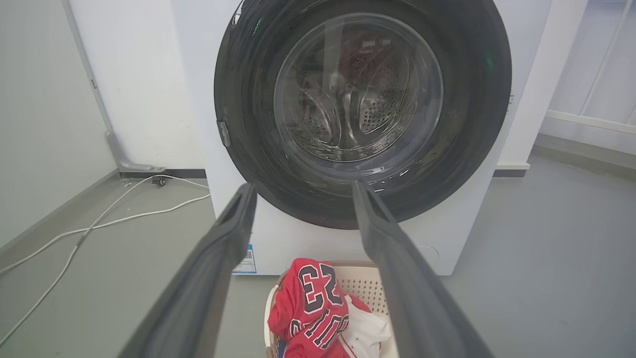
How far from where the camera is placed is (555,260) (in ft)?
2.385

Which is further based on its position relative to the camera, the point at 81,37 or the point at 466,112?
the point at 81,37

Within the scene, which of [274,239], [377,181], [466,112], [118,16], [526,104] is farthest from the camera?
[526,104]

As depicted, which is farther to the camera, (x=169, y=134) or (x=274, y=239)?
(x=169, y=134)

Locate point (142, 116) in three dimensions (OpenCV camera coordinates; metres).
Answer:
(-0.758, -0.245, 1.052)

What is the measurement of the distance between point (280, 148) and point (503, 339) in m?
0.668

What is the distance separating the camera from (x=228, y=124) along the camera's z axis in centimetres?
42.4

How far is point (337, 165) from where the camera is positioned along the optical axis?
54.2 cm

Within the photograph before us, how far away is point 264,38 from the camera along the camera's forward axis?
372 mm

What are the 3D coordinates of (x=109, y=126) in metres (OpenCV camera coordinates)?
(-0.920, -0.208, 1.063)

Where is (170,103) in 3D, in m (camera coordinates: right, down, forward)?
(-0.615, -0.292, 1.023)

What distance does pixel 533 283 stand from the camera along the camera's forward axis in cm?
66.3

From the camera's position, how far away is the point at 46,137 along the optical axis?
80.3cm

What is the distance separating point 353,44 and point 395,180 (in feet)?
0.874

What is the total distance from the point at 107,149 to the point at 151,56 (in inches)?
18.90

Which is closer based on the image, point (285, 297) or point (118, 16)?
point (285, 297)

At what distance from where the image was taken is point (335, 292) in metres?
0.447

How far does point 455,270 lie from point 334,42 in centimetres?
70.7

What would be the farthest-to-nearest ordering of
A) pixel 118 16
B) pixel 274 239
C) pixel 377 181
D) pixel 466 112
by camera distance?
pixel 118 16
pixel 274 239
pixel 377 181
pixel 466 112

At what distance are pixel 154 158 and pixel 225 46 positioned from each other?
3.298 ft

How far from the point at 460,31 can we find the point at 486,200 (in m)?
0.886

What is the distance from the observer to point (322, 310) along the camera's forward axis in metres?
0.421

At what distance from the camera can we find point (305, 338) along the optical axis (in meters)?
0.411
